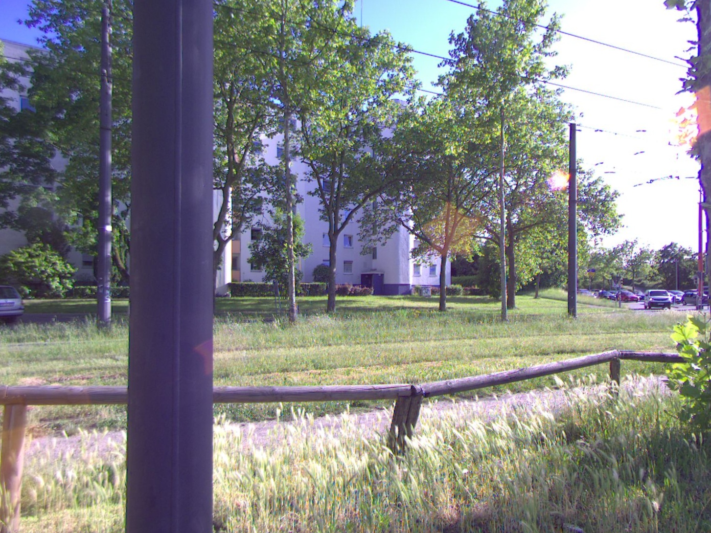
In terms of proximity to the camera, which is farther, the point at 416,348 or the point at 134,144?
the point at 416,348

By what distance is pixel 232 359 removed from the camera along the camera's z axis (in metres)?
8.11

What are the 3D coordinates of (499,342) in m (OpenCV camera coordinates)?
(3.34, 1.68, 11.05)

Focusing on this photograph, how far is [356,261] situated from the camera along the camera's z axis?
53.8 metres

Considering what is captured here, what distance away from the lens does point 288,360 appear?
824 cm

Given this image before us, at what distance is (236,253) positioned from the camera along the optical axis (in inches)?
1843

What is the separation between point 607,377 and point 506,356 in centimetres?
187

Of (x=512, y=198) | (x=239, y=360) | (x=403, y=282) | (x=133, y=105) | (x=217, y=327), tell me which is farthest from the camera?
(x=403, y=282)

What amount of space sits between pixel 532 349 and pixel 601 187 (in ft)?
82.8

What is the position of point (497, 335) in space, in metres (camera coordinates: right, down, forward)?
(3.90, 1.84, 13.15)

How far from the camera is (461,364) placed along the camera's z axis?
8.13 meters

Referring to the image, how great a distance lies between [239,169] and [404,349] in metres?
16.0

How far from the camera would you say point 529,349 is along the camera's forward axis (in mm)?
10305

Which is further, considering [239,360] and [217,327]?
[217,327]

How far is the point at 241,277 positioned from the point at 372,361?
39420mm

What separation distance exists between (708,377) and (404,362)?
464 centimetres

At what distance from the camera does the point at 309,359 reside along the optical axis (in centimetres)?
843

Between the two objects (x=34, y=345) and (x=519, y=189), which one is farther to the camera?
(x=519, y=189)

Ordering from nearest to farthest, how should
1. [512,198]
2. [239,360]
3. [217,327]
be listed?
[239,360], [217,327], [512,198]

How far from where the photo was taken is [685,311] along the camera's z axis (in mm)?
4271

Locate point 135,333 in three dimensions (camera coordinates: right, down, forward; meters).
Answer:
(-4.72, 1.40, 10.40)

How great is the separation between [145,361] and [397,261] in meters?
45.0

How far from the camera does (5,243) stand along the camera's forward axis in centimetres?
3604
